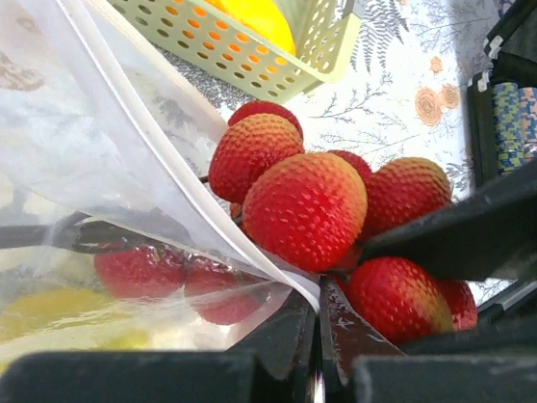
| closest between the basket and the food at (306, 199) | the food |
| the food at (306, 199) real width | 0.035m |
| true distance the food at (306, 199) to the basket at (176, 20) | 0.217m |
